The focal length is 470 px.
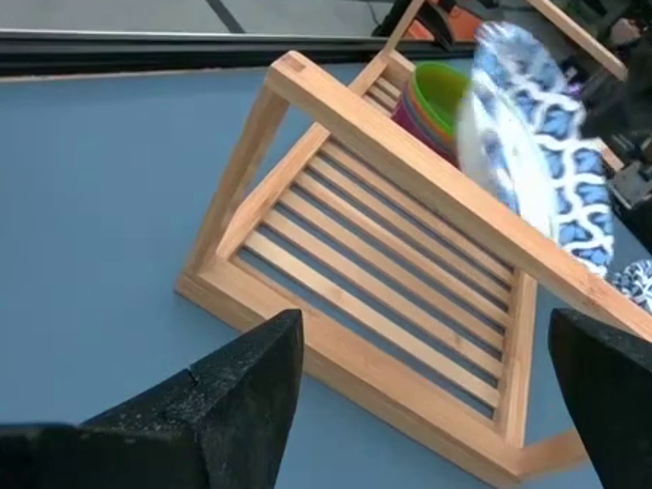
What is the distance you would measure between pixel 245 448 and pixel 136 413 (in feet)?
0.064

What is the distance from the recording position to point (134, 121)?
350 millimetres

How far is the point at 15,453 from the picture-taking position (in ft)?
0.126

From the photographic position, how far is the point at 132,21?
168.7cm

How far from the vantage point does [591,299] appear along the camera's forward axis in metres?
0.182

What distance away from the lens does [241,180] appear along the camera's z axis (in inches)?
8.47

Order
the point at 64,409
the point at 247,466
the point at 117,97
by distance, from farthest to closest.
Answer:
the point at 117,97, the point at 64,409, the point at 247,466

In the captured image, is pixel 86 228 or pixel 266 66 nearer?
pixel 86 228

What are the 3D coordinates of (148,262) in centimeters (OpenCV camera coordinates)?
(-10.3, 1.0, 29.1)

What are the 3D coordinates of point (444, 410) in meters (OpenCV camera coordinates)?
(0.074, 0.104, 0.287)

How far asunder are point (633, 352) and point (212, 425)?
0.223 feet

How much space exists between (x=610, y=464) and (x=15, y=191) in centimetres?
30.9

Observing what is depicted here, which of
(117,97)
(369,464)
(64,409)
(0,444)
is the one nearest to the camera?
(0,444)

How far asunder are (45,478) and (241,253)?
28.2 centimetres

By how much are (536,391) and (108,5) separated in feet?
5.983

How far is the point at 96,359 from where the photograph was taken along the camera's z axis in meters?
0.249

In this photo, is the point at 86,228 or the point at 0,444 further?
the point at 86,228

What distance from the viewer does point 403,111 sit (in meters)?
0.426

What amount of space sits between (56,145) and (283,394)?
284 millimetres

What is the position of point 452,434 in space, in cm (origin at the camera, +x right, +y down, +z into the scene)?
(7.8, 11.7, 28.2)

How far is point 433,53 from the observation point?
2.103 feet

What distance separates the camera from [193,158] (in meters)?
0.353

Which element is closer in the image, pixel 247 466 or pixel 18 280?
pixel 247 466
